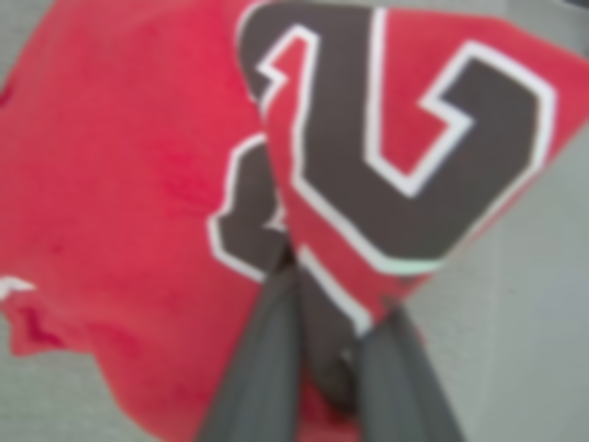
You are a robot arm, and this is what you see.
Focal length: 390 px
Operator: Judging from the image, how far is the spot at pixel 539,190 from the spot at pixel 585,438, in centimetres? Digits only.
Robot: 48.3
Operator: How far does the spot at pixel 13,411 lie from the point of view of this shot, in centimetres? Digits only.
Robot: 20.8
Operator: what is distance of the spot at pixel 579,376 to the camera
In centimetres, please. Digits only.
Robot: 71.8
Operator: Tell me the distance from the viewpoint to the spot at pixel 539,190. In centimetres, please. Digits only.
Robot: 70.0
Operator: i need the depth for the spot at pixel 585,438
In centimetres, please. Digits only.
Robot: 72.0
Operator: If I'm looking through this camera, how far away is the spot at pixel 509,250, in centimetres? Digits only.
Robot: 68.0
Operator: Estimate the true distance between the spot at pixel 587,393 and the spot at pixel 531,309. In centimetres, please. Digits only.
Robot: 21.2
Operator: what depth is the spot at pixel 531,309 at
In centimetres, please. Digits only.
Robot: 69.9
